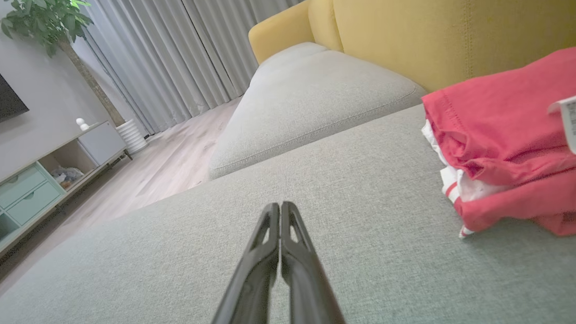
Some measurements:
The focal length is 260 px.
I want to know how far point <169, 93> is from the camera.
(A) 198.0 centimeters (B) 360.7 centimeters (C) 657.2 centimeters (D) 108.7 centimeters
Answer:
(B) 360.7 centimeters
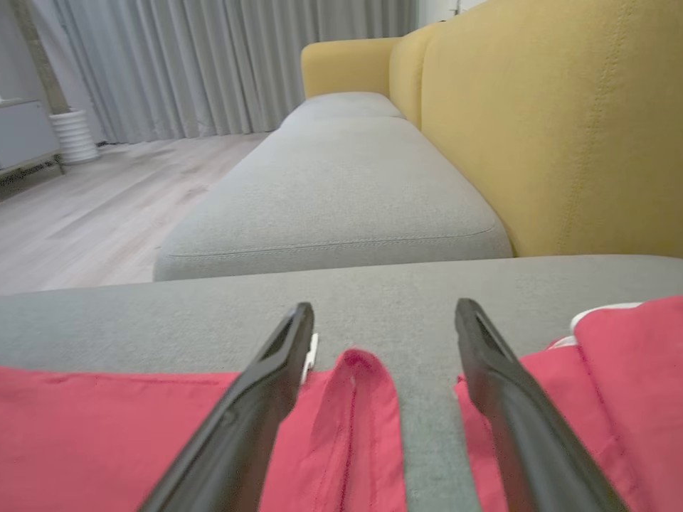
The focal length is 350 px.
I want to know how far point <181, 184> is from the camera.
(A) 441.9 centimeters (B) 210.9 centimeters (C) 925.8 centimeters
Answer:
(B) 210.9 centimeters
